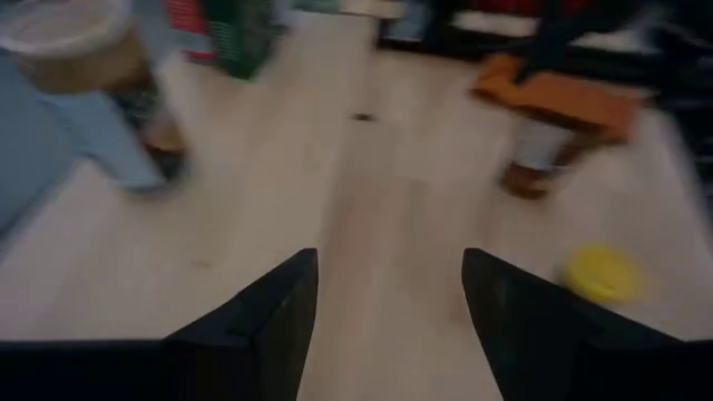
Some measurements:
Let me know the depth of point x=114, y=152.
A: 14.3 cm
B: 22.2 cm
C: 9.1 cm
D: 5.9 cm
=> B
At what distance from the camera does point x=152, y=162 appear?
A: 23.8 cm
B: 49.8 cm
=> A
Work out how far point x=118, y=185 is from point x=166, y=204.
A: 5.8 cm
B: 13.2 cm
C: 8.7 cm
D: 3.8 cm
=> D
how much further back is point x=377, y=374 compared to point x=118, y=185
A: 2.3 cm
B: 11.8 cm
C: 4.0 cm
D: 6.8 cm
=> D
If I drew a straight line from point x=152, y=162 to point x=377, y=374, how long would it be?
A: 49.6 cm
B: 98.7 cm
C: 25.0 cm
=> C
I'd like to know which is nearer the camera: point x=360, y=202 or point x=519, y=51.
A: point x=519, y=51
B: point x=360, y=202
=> B
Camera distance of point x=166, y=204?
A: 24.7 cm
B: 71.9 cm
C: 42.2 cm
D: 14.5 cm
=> A
